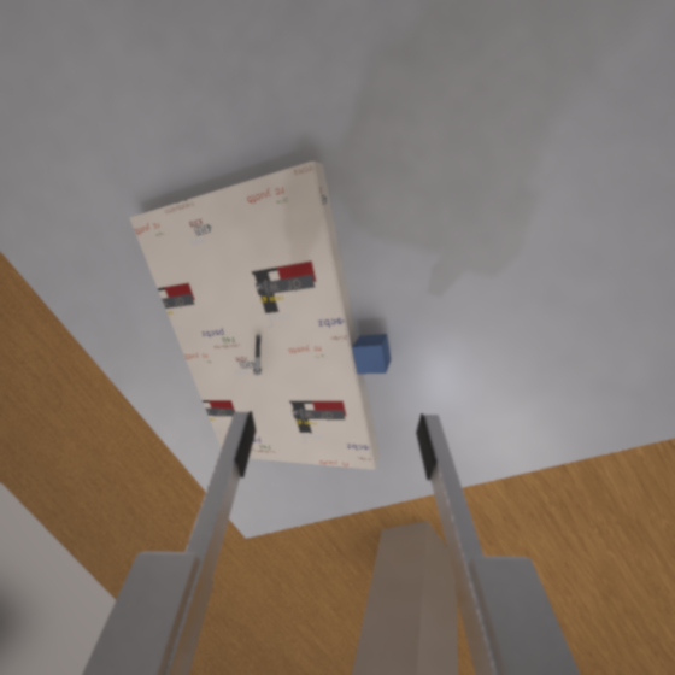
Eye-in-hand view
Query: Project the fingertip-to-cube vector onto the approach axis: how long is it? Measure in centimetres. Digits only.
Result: 6.4
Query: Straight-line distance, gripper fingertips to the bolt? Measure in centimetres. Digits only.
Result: 11.1
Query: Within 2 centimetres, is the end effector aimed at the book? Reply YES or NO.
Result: NO.
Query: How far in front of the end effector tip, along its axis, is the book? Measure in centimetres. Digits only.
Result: 9.6
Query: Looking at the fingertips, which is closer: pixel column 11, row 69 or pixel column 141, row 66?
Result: pixel column 141, row 66
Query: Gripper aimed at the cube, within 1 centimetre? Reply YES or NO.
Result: NO.
